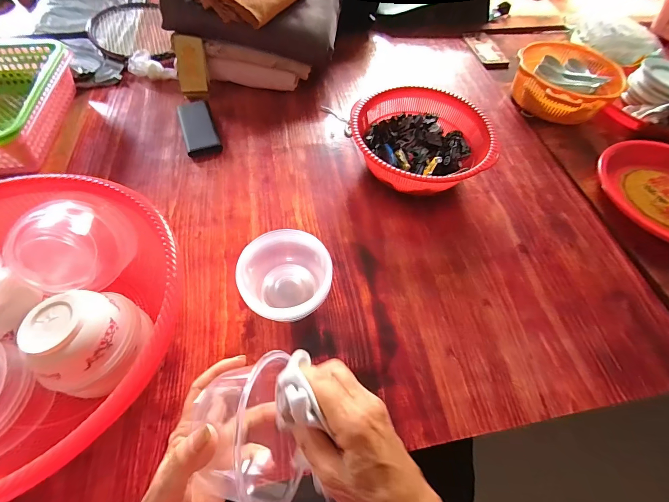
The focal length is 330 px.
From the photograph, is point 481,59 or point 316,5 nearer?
point 316,5

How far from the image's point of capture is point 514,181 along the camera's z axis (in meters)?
0.61

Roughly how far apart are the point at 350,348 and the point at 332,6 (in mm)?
721

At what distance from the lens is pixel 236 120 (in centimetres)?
67.8

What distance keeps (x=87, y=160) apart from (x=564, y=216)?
0.86 metres

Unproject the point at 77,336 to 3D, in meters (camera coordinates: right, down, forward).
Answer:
(-0.262, 0.087, 0.332)

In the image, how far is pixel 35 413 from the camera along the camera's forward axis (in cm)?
35.5

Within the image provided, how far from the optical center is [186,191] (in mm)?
564

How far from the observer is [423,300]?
1.558 feet

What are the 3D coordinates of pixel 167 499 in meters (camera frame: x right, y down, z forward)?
(-0.112, 0.167, 0.218)

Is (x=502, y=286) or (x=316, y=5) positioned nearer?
(x=502, y=286)

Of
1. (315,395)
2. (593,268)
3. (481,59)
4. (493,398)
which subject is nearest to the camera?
(315,395)

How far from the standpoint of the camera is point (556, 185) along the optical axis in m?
0.60

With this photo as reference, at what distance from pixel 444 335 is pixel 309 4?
70.4 cm

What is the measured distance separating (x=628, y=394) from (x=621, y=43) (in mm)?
835

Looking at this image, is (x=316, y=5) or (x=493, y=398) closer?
(x=493, y=398)

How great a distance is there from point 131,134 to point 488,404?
75.4 cm

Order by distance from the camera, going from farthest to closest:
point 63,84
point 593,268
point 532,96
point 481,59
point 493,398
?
point 481,59, point 532,96, point 63,84, point 593,268, point 493,398

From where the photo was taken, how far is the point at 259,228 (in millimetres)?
528

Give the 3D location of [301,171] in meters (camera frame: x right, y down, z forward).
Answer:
(-0.061, -0.145, 0.597)

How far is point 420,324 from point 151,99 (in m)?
0.71

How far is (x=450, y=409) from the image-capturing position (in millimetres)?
402

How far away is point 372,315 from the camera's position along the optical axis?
46.0cm
